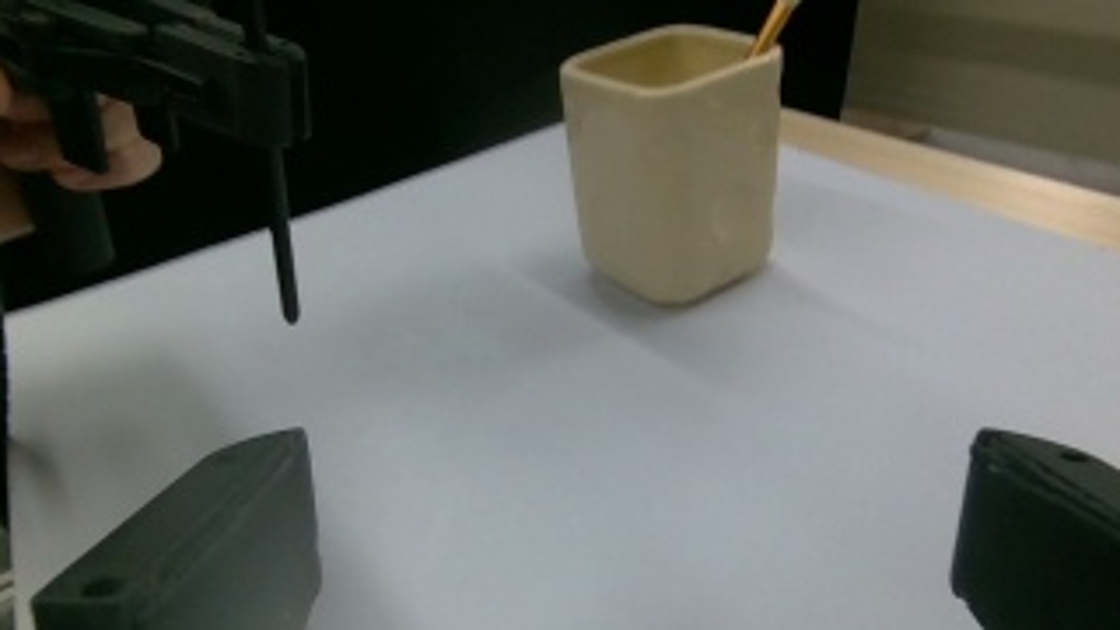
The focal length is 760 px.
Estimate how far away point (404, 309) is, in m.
0.42
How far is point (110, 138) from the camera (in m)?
0.26
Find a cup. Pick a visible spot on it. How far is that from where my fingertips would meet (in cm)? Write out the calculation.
Where the fingertips would meet: at (629, 458), depth: about 11.2 cm
Cup: at (670, 99), depth: about 31.3 cm
Forward = object depth - fingertip depth = 31.3 - 11.2 = 20.1 cm
Right of the fingertips: about 3.3 cm
Down from the fingertips: about -13.6 cm
Straight-line distance = sqrt(forward^2 + right^2 + down^2) = sqrt(20.1^2 + 3.3^2 + (-13.6)^2) = 24.5 cm
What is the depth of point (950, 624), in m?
0.23
